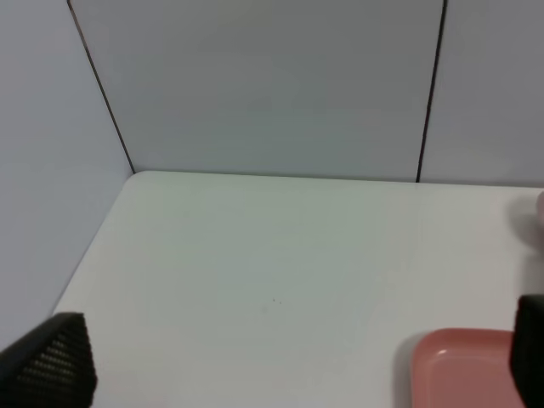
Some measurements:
What margin of depth does the spot at pixel column 291, row 183 have over the spot at pixel column 419, row 319? Close to 16.8 cm.
how about the spot at pixel column 47, row 270, is it farther than 26 cm from the camera
Answer yes or no. Yes.
i need the depth for the spot at pixel column 467, row 181 It's about 67.3 cm away.
